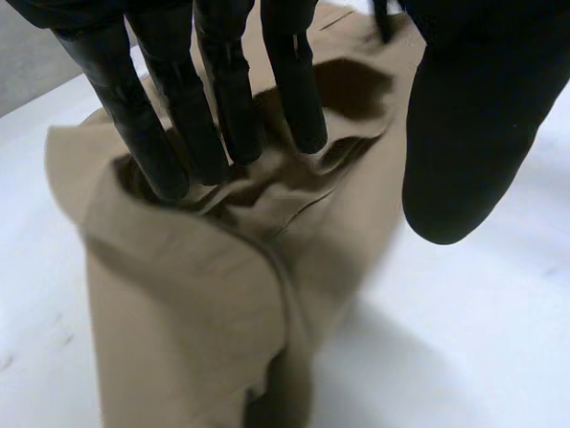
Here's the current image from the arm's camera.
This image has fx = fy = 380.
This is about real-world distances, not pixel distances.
<question>How far from the spot at 467,348 is the spot at 516,324?</question>
<answer>My estimate is 47 mm.</answer>
<question>So how far away from us is the spot at 467,348 in this picture?</question>
<answer>The camera is 281 mm from the spot at 467,348.</answer>
<question>Checking: how far is the spot at 544,201 from the spot at 35,427?</question>
<answer>That's roughly 442 mm.</answer>
<question>Depth-wise, the spot at 387,408 or the spot at 544,201: which comes first?</question>
<answer>Closer: the spot at 387,408</answer>
<question>How far apart, point to point, are the spot at 458,332 and the spot at 387,408?</question>
<answer>Somewhere around 83 mm.</answer>
